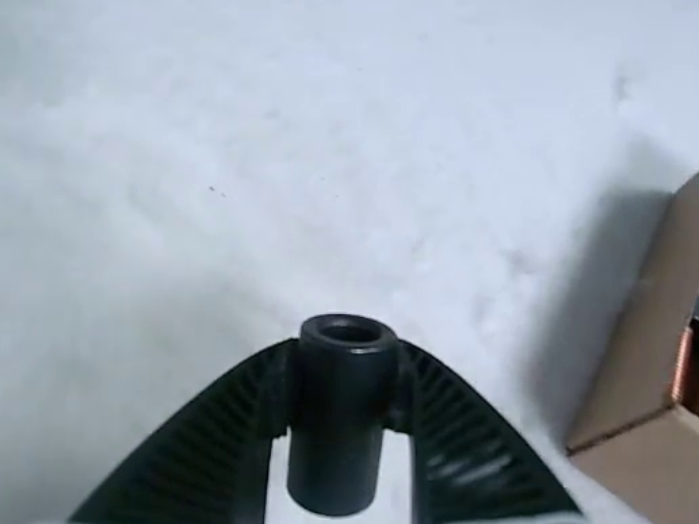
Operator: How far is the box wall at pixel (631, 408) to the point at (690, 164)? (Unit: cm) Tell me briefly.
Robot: ~16.9 cm
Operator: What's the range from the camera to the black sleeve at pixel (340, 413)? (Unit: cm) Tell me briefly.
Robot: The camera is 12.0 cm from the black sleeve at pixel (340, 413).
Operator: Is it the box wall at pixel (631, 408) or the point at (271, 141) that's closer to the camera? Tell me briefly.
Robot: The box wall at pixel (631, 408) is the nearer one.
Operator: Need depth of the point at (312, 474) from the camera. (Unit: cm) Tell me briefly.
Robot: I'd estimate 12.6 cm.
